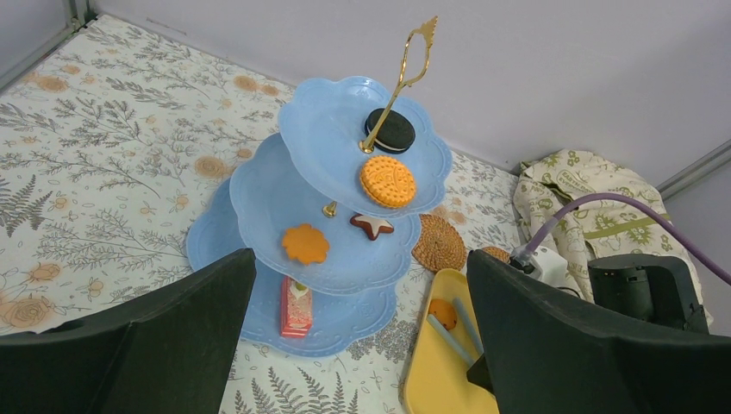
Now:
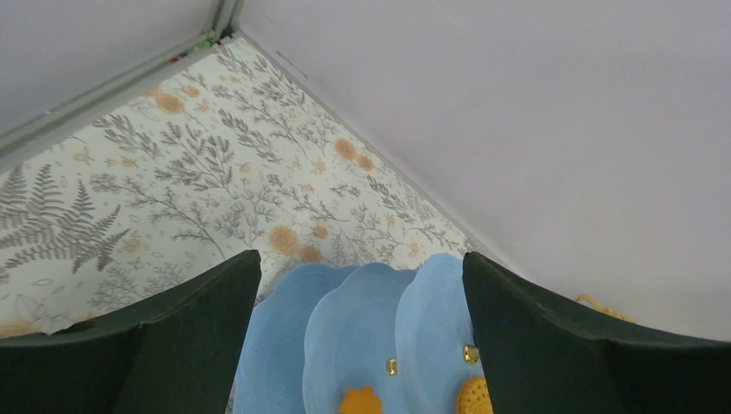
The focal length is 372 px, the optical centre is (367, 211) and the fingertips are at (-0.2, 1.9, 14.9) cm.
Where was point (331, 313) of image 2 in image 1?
[252, 182]
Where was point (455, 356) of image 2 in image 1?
[353, 151]
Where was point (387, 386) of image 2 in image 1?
[328, 225]
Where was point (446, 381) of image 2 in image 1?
[349, 167]
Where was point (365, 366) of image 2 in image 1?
[302, 215]
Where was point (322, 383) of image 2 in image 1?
[263, 233]
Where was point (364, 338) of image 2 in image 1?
[293, 195]
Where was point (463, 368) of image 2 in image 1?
[362, 156]
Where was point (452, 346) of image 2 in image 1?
[346, 144]
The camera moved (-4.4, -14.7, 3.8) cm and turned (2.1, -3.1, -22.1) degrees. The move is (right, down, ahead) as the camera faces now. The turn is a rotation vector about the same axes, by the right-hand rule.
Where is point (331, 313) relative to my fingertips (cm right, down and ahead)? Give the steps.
In image 1: (252, 182)
Lens distortion: small
Corrected for the turn = (252, 182) rotated by (-2.1, 3.1, 22.1) degrees = (290, 159)
Disparity in y = 159 - 313 = -154 px
Pixels from centre = 159 - 211 = -52 px
Depth = (focal length * move down - pixels from centre * move ahead) / disparity = (372 * (-14.7) - (-52) * 3.8) / (-154) = (-5468.4 - (-197.6)) / (-154) = -5270.8 / (-154) = 34.2 cm
Right of the camera = (x - centre x) * depth / focal length = (331 - 367) * 34.2 / 372 = -3.3 cm
Down from the camera = (y - centre y) * depth / focal length = (313 - 211) * 34.2 / 372 = 9.4 cm
From the fingertips = (right, down, depth) - fingertips = (-3.3, 9.4, 34.2) - (-0.2, 1.9, 14.9) = (-3.1, 7.5, 19.3) cm
Would the fingertips close on that exact spot? no
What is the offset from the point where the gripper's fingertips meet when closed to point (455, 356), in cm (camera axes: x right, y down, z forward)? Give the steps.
In image 1: (353, 151)
Lens distortion: small
Corrected for the turn = (353, 151) rotated by (-2.1, 3.1, 22.1) degrees = (394, 168)
Disparity in y = 168 - 356 = -188 px
Pixels from centre = 168 - 211 = -43 px
Depth = (focal length * move down - pixels from centre * move ahead) / disparity = (372 * (-14.7) - (-43) * 3.8) / (-188) = (-5468.4 - (-163.4)) / (-188) = -5305 / (-188) = 28.2 cm
Right of the camera = (x - centre x) * depth / focal length = (455 - 367) * 28.2 / 372 = 6.7 cm
Down from the camera = (y - centre y) * depth / focal length = (356 - 211) * 28.2 / 372 = 11.0 cm
From the fingertips = (right, down, depth) - fingertips = (6.7, 11.0, 28.2) - (-0.2, 1.9, 14.9) = (6.9, 9.1, 13.3) cm
Would the fingertips close on that exact spot? no
